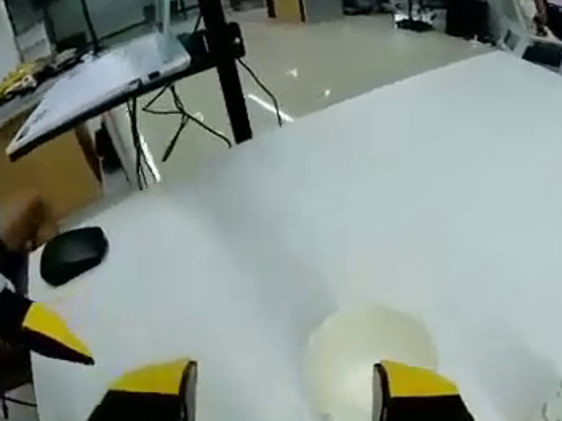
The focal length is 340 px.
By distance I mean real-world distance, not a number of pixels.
distance the spot at [103, 2] to the spot at [226, 373]: 591.7 cm
camera depth of the spot at [226, 373]: 24.3 cm
the spot at [152, 396] depth from viewpoint: 8.2 cm
